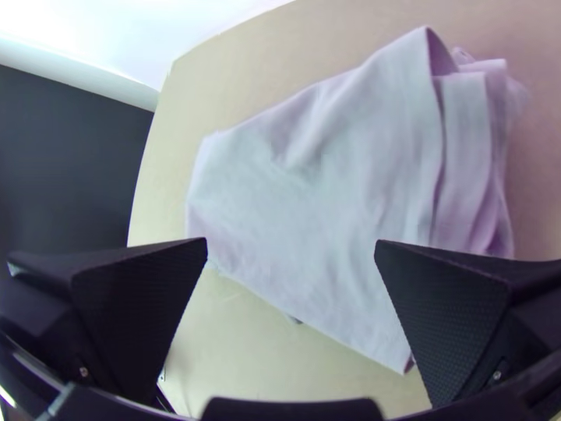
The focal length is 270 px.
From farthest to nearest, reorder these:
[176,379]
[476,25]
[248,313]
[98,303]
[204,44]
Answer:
[204,44], [176,379], [248,313], [476,25], [98,303]

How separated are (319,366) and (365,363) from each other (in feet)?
0.150

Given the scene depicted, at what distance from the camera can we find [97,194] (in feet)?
4.255

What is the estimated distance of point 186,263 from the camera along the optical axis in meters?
0.091

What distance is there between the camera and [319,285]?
215 mm

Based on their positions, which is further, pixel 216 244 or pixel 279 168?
pixel 216 244

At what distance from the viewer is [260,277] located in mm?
259

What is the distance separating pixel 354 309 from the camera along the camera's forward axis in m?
0.191

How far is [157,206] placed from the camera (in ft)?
1.611

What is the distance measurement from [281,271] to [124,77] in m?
0.988

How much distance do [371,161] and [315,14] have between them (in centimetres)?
21.0

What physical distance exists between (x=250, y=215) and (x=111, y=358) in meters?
0.222

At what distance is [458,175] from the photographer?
140 millimetres

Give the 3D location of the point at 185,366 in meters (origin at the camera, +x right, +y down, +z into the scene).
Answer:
(-0.160, 0.267, 0.375)

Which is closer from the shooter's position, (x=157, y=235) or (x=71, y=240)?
(x=157, y=235)

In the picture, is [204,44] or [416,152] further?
[204,44]

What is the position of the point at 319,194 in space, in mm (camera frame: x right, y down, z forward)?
(32, -13, 216)

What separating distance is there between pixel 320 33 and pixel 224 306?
13.20 inches

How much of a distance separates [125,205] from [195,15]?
52.87 inches

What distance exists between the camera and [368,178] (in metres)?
0.183

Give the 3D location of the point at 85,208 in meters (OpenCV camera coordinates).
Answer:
(-1.128, 0.027, 1.251)

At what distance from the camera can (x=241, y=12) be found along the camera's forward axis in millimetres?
345

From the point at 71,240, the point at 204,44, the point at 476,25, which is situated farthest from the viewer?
the point at 71,240
